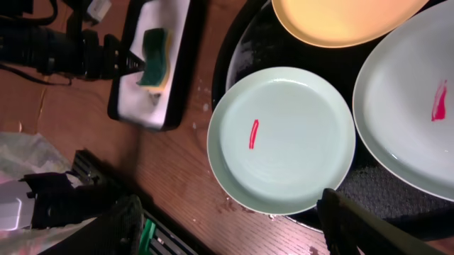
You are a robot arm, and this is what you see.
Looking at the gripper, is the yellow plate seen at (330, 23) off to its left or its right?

right

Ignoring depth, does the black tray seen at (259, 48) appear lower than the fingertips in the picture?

No.

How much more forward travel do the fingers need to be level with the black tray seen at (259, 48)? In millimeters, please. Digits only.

286

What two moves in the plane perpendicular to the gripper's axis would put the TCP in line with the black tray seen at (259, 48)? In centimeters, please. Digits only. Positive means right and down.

+4.9, -3.5

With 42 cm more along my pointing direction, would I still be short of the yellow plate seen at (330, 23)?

No.

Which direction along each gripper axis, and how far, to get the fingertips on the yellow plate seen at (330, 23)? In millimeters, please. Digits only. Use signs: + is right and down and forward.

+127, -70, +235

